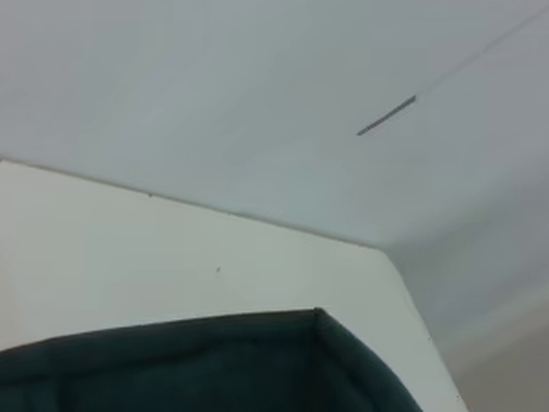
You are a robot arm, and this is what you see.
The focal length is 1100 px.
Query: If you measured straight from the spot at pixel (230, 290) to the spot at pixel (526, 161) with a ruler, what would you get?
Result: It comes to 31.8 centimetres.
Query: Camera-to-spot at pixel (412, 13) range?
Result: Maybe 57.7 centimetres.
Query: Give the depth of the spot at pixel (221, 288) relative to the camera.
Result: It's 66.1 centimetres away.
